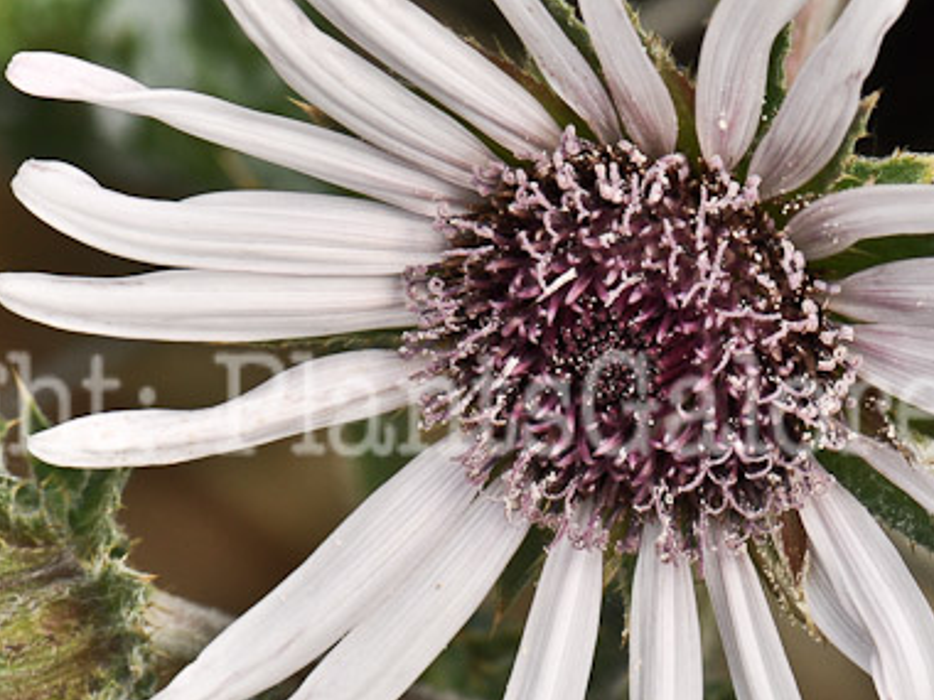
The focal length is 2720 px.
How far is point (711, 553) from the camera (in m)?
0.16
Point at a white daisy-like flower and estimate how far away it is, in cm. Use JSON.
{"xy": [591, 362], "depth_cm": 16.8}
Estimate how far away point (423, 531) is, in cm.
16.3
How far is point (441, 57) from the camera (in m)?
0.15
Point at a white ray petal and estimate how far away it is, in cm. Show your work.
Position in the image: (239, 131)
Opposite edges: (13, 62), (460, 200)
Span in pixels = √((460 - 13)² + (200 - 62)²) = 468 px
Actual span ≈ 2.6 cm
Depth = focal length × actual span / span in pixels = 2720 × 2.6 / 468 = 15.1 cm
